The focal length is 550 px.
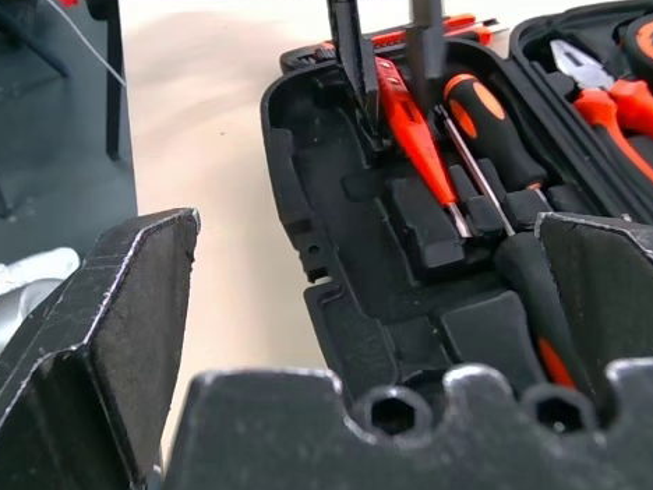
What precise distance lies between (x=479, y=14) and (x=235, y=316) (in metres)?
0.276

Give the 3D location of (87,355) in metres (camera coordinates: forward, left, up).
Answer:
(0.059, 0.025, -0.012)

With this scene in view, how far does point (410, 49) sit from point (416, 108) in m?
0.030

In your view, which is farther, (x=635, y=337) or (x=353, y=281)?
(x=353, y=281)

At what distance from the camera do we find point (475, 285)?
248mm

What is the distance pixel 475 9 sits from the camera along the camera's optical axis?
1.261 feet

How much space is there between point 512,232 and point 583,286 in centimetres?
16.7

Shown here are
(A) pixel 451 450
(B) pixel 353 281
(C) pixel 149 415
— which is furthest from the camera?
(B) pixel 353 281

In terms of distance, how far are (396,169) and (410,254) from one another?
5.9cm

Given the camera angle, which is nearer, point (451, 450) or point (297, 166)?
point (451, 450)

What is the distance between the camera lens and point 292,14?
39.5 centimetres

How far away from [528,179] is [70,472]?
243 mm

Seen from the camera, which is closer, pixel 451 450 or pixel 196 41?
pixel 451 450

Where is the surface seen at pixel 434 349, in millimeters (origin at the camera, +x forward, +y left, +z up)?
(225, -44, -42)

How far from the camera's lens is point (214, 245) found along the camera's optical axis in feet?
0.922

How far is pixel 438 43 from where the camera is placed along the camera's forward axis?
9.90 inches

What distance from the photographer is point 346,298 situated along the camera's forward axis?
23.1cm

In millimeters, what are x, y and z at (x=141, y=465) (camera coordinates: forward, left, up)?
(69, 23, -27)

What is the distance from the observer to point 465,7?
0.386 metres

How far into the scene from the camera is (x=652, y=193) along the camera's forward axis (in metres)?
0.248

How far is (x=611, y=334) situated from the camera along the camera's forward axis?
0.080m

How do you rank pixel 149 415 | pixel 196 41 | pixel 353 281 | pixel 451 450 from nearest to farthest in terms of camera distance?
pixel 451 450 → pixel 149 415 → pixel 353 281 → pixel 196 41

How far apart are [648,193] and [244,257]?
0.628 ft
